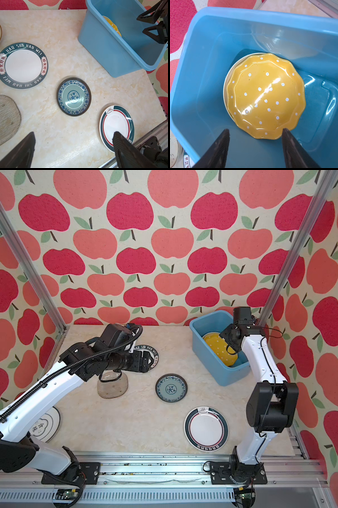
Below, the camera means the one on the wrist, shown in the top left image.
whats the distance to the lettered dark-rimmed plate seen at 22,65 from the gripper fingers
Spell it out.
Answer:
Fourteen inches
